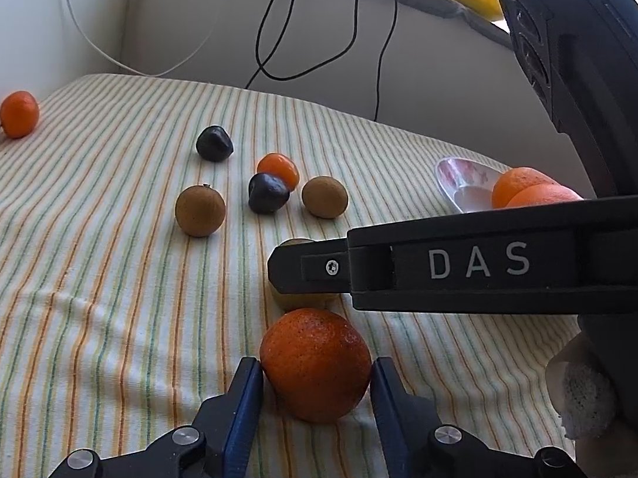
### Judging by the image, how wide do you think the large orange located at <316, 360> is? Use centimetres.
Approx. 3.2 centimetres.

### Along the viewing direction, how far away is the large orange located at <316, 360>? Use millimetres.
Approx. 105 millimetres.

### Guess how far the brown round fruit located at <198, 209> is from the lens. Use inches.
Approx. 6.4 inches.

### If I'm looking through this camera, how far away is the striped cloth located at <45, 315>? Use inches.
Approx. 4.4 inches.

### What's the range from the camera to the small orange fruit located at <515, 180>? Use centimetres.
Approx. 24.7 centimetres.

